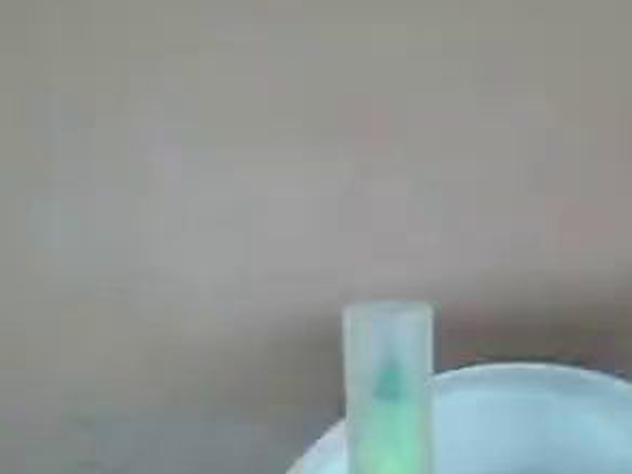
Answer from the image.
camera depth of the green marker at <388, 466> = 0.13 metres
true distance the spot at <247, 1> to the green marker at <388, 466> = 0.20 metres
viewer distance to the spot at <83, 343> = 0.29 metres
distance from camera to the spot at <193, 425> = 0.29 metres
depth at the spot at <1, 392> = 0.30 metres
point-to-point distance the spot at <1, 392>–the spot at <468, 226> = 0.17 metres
